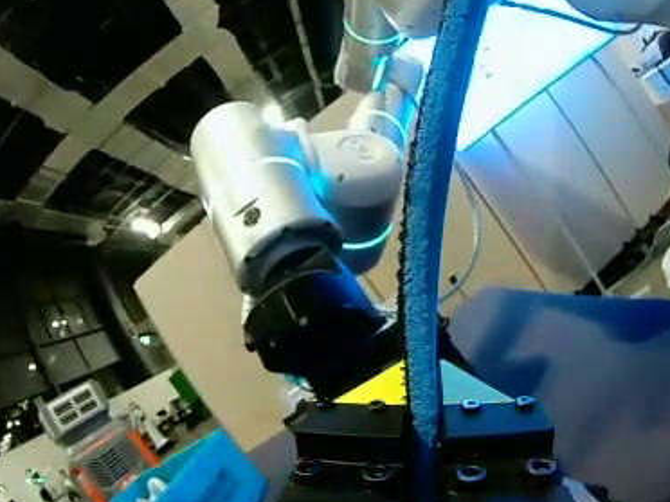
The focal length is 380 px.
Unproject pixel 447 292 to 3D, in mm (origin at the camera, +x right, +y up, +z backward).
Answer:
(602, -231, -1994)

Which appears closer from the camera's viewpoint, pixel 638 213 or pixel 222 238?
pixel 222 238

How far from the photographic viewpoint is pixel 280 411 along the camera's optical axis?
2475 mm

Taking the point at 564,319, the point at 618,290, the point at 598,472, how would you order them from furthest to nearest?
the point at 618,290, the point at 564,319, the point at 598,472

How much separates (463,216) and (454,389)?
2.051m

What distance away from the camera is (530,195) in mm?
1987

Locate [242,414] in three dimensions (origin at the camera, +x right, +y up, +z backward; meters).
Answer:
(-0.715, -1.165, -2.519)

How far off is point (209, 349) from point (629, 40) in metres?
3.792

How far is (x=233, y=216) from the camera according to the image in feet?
0.956

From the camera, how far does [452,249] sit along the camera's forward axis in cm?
202.8

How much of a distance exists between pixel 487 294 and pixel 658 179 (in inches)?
84.29

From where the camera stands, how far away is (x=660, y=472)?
0.149 metres

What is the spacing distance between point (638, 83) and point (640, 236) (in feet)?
3.848

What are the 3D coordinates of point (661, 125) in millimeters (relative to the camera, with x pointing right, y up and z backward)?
(2275, 881, -1848)

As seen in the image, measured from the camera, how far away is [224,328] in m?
2.524

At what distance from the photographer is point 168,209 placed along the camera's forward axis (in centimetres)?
683.6

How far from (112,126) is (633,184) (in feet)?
21.258

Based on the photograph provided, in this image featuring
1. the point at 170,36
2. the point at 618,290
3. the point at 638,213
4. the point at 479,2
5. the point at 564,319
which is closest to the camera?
the point at 479,2

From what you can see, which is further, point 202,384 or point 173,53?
point 173,53

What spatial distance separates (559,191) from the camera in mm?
1967

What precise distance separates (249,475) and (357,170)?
1.953 feet

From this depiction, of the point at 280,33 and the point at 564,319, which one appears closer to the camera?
the point at 564,319

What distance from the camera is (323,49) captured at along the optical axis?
5762mm
